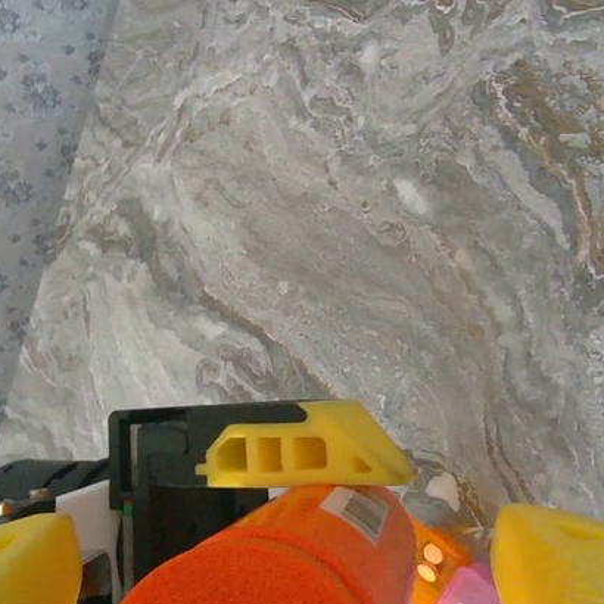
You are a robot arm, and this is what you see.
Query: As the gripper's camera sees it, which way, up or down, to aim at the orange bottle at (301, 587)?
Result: Shift down, then it points at the orange bottle at (301, 587).
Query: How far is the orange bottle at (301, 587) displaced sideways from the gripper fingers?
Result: Around 0.3 centimeters right.
